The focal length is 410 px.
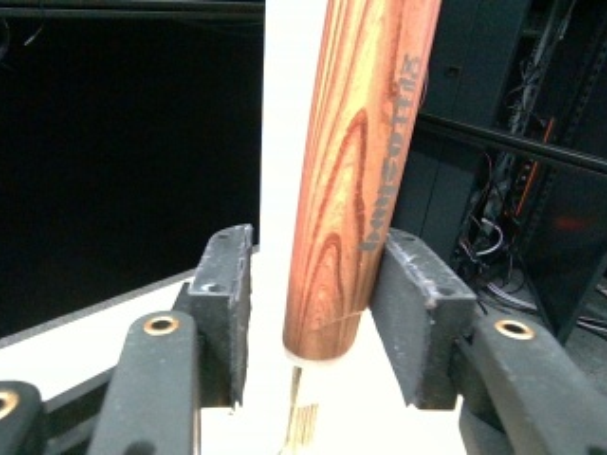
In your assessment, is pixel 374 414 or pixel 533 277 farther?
pixel 533 277

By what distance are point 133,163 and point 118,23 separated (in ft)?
1.122

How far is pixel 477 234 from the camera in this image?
1.645 m

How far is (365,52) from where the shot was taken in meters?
0.076

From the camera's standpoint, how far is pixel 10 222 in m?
0.925

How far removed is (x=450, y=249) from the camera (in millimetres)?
1457

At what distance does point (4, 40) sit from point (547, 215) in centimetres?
180.0

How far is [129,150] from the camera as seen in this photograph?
1053mm

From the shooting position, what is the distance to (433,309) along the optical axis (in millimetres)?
77

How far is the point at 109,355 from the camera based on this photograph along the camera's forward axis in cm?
46.0

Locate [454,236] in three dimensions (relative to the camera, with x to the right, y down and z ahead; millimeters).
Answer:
(504, 29, 1429)

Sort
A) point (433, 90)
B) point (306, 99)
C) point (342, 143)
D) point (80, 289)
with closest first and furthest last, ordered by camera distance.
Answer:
point (342, 143) → point (306, 99) → point (80, 289) → point (433, 90)

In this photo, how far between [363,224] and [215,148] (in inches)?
47.22

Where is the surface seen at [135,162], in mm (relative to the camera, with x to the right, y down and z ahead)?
(-454, -177, 1077)

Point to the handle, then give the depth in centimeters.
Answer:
(353,179), 8.6 centimeters

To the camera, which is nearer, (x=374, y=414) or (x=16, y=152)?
(x=374, y=414)

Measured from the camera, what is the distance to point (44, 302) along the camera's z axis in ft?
3.487

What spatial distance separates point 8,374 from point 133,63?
78.6 centimetres
